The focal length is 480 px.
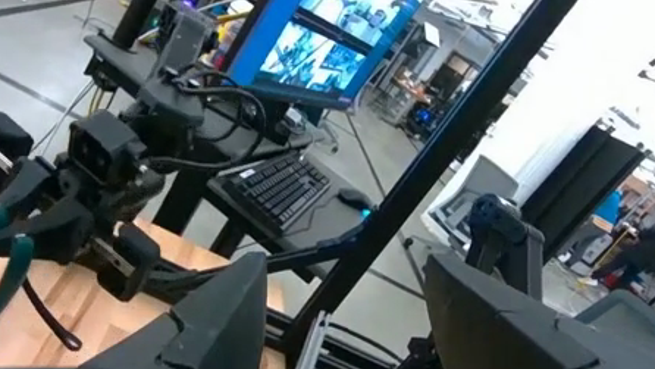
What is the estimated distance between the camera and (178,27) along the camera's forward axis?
622mm

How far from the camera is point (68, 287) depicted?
24.55 inches

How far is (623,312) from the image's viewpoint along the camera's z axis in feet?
4.743

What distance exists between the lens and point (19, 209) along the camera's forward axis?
0.355 metres

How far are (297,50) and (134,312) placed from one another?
0.640 meters

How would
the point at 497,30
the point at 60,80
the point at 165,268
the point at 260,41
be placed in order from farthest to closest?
the point at 497,30 → the point at 60,80 → the point at 260,41 → the point at 165,268

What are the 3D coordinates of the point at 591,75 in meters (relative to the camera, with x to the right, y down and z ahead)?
(1.914, -0.790, 3.541)

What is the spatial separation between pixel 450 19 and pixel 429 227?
2.226m

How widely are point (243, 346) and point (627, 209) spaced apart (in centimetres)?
503.0

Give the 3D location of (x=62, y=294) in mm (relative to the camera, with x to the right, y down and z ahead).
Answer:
(-351, 146, 608)

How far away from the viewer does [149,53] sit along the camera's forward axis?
1.139 metres

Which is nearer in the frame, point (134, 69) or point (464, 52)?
point (134, 69)

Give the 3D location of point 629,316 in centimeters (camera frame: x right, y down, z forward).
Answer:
(89.1, 39.2, 143.4)

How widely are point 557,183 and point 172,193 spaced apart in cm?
355.8

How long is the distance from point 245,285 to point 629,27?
4.119 m

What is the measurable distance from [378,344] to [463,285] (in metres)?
0.903

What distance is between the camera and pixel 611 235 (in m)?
4.348

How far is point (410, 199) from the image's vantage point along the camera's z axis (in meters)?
0.660

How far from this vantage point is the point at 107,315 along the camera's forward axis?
0.626 m

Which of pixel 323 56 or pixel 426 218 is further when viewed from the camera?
pixel 426 218

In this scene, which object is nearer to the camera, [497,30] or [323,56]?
[323,56]

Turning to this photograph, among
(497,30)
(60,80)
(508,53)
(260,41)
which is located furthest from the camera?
(497,30)

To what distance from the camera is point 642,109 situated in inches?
166.36
